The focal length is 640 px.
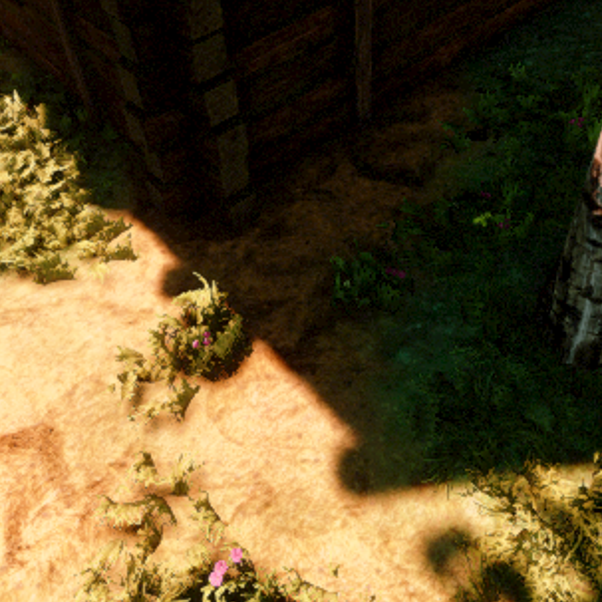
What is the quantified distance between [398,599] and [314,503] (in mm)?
654

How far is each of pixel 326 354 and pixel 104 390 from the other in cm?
162

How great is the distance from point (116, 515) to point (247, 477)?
823mm

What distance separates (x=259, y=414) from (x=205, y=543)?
86cm

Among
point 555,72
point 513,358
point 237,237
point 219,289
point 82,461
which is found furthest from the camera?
point 555,72

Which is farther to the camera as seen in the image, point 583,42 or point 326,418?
point 583,42

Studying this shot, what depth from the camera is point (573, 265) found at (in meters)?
4.00

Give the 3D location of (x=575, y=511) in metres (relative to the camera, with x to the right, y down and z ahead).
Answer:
(1.50, 1.13, 3.92)

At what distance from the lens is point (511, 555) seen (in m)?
3.85

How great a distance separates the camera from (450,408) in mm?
4400

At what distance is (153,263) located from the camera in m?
5.35

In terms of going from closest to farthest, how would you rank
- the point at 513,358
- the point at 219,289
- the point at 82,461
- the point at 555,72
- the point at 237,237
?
the point at 82,461 → the point at 513,358 → the point at 219,289 → the point at 237,237 → the point at 555,72

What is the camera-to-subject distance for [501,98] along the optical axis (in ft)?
21.2

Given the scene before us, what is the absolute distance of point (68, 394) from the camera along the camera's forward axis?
15.1 ft

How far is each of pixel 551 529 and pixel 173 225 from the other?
11.8ft

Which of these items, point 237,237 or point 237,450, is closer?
point 237,450

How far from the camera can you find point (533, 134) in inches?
238

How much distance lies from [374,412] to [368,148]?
2796 millimetres

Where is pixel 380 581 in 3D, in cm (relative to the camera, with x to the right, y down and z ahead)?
(41, 149, 380)

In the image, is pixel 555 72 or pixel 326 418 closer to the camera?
pixel 326 418

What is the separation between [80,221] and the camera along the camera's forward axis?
5.73m

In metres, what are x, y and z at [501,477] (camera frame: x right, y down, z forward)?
(1.16, 1.00, 4.09)

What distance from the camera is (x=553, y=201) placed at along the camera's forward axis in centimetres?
544
